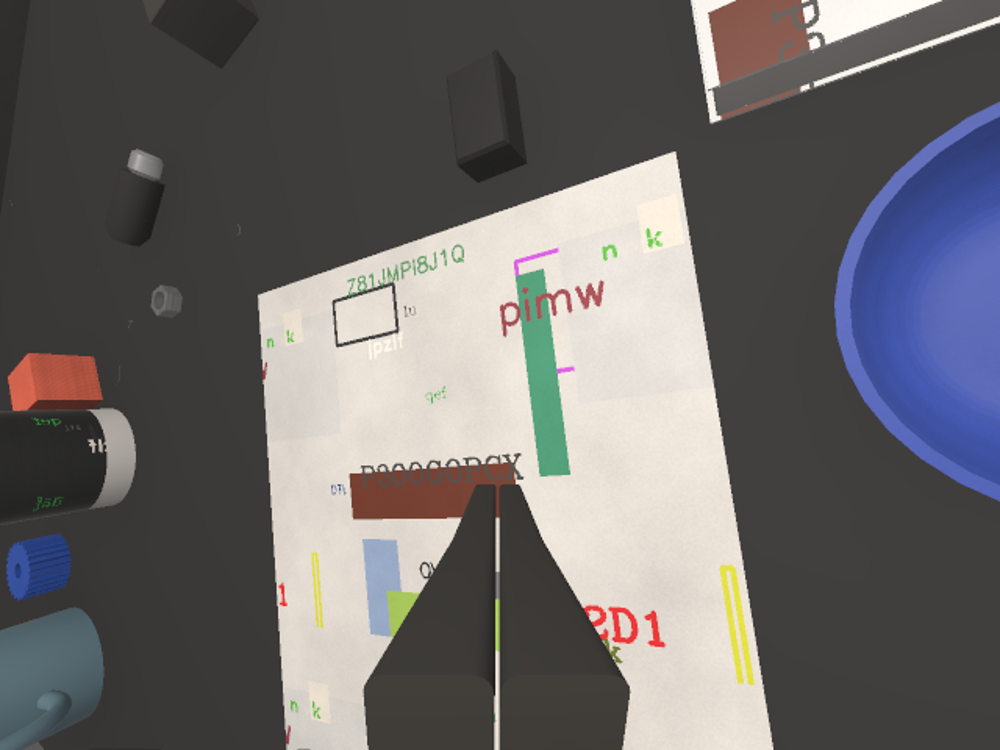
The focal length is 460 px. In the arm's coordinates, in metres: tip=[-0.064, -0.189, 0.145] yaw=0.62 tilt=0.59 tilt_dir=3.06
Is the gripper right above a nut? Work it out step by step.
Nut: pixel (166, 300)
Spot straight below the gripper: (578, 468)
Gap right in the picture ≈ -0.245 m
Gap up in the picture ≈ 0.078 m
Picture right, in the arm's axes = (cos(yaw), sin(yaw)) = (cos(0.62), sin(0.62)) = (0.814, 0.581)
Picture up, in the arm's axes = (-sin(yaw), cos(yaw)) = (-0.581, 0.814)
Move = gap right · picture right + gap up · picture up = -0.245 · (0.814, 0.581) + 0.078 · (-0.581, 0.814) = (-0.245, -0.079) m
Target = tip + move = (-0.064, -0.189) + (-0.245, -0.079) = (-0.309, -0.268) m
Distance to move = √((-0.245)² + (-0.079)²) = 0.257 m
Lined up (within 0.02 m)? 0.257 ≥ 0.02, so no
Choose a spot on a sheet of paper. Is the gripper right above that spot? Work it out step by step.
Sheet of paper: pixel (538, 399)
Spot straight below the gripper: (578, 468)
Gap right in the picture ≈ -0.015 m
Gap up in the picture ≈ 0.024 m
Picture right, in the arm's axes = (cos(yaw), sin(yaw)) = (cos(0.62), sin(0.62)) = (0.814, 0.581)
Picture up, in the arm's axes = (-sin(yaw), cos(yaw)) = (-0.581, 0.814)
Move = gap right · picture right + gap up · picture up = -0.015 · (0.814, 0.581) + 0.024 · (-0.581, 0.814) = (-0.026, 0.011) m
Target = tip + move = (-0.064, -0.189) + (-0.026, 0.011) = (-0.090, -0.178) m
Distance to move = √((-0.026)² + 0.011²) = 0.028 m
Lined up (within 0.02 m)? 0.028 ≥ 0.02, so no
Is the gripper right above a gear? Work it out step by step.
Gear: pixel (38, 566)
Spot straight below the gripper: (578, 468)
Gap right in the picture ≈ -0.370 m
Gap up in the picture ≈ -0.093 m
Picture right, in the arm's axes = (cos(yaw), sin(yaw)) = (cos(0.62), sin(0.62)) = (0.814, 0.581)
Picture up, in the arm's axes = (-sin(yaw), cos(yaw)) = (-0.581, 0.814)
Move = gap right · picture right + gap up · picture up = -0.370 · (0.814, 0.581) + (-0.093) · (-0.581, 0.814) = (-0.247, -0.291) m
Target = tip + move = (-0.064, -0.189) + (-0.247, -0.291) = (-0.311, -0.480) m
Distance to move = √((-0.247)² + (-0.291)²) = 0.382 m
Lined up (within 0.02 m)? 0.382 ≥ 0.02, so no
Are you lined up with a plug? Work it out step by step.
Plug: pixel (135, 200)
Spot straight below the gripper: (578, 468)
Gap right in the picture ≈ -0.267 m
Gap up in the picture ≈ 0.139 m
Picture right, in the arm's axes = (cos(yaw), sin(yaw)) = (cos(0.62), sin(0.62)) = (0.814, 0.581)
Picture up, in the arm's axes = (-sin(yaw), cos(yaw)) = (-0.581, 0.814)
Move = gap right · picture right + gap up · picture up = -0.267 · (0.814, 0.581) + 0.139 · (-0.581, 0.814) = (-0.298, -0.042) m
Target = tip + move = (-0.064, -0.189) + (-0.298, -0.042) = (-0.362, -0.231) m
Distance to move = √((-0.298)² + (-0.042)²) = 0.301 m
Lined up (within 0.02 m)? 0.301 ≥ 0.02, so no
